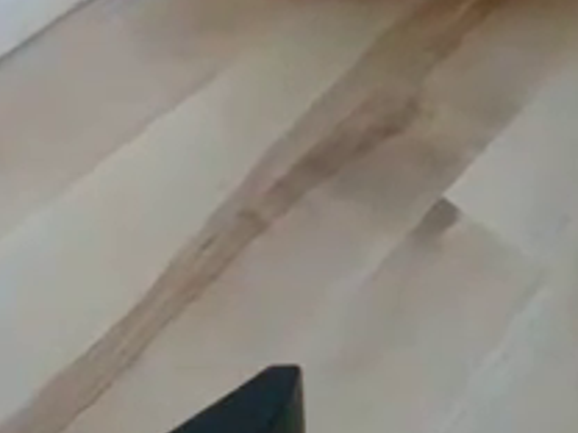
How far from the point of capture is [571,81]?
33.3cm

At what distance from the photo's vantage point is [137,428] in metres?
0.241

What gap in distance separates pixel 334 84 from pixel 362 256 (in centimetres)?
7.3

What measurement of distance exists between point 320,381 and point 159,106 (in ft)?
0.366

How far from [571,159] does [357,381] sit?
0.390 feet

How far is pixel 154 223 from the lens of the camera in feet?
0.920

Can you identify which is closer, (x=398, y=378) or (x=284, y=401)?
(x=284, y=401)

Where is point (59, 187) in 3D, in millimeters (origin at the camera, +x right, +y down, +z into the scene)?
(-68, -9, 285)

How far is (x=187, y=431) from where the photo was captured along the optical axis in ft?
0.292

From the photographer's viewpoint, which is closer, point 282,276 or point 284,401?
point 284,401

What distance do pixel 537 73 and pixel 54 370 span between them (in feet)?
0.664

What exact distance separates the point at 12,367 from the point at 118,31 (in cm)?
13.1

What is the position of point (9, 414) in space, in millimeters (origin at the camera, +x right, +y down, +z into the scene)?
(-71, 52, 241)

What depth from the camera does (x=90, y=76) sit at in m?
0.313

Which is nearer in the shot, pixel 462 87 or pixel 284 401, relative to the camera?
pixel 284 401

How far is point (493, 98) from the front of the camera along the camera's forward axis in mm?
324

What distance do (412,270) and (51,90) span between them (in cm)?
13.2

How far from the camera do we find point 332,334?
0.262 m

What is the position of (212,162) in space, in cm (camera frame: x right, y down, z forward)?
(-2.3, -1.7, 29.5)

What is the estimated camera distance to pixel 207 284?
26.9cm

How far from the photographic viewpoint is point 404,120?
1.029 ft
